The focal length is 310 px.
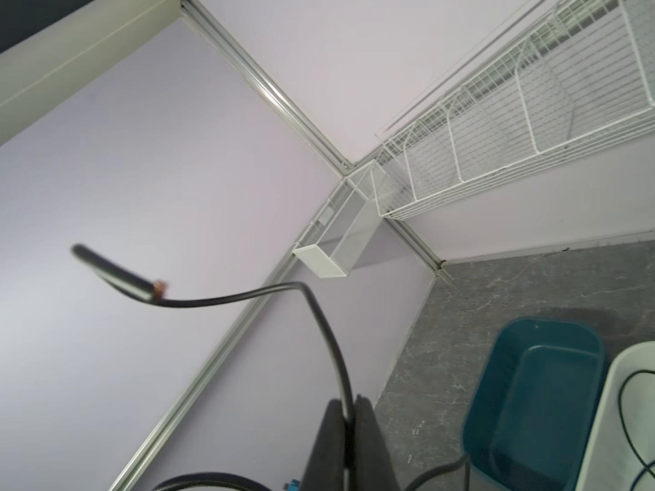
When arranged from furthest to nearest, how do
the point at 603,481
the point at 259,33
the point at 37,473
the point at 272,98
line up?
the point at 272,98, the point at 259,33, the point at 37,473, the point at 603,481

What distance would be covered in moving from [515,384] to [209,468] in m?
0.62

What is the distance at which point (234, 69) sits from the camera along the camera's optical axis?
0.81 meters

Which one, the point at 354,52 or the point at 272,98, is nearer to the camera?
the point at 354,52

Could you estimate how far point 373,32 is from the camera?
0.54 metres

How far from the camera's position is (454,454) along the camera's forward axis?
530mm

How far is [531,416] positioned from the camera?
0.46 m

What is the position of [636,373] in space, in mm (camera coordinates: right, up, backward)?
(390, -151, -362)

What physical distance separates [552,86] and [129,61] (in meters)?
0.85

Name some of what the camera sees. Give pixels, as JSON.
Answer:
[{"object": "black cable", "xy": [236, 297]}]

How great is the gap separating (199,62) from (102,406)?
737 millimetres

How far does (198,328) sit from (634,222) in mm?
880

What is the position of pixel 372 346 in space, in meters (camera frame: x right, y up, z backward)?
(0.132, -0.267, -0.860)

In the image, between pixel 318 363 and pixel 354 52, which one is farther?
pixel 318 363

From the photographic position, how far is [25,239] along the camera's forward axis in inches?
23.78

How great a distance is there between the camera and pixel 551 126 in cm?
48.5

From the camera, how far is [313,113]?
2.650ft

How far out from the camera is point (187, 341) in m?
0.68
